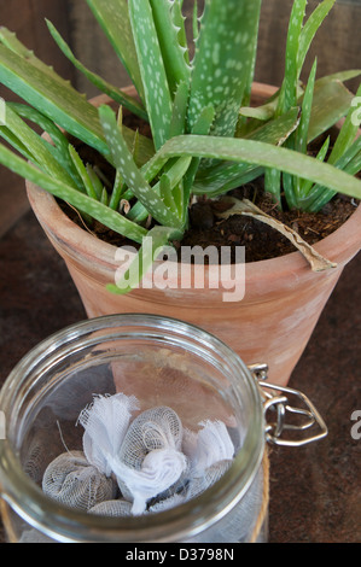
Q: In this picture, how far from the camera is the tea bag at (150, 457)?
A: 33.7 cm
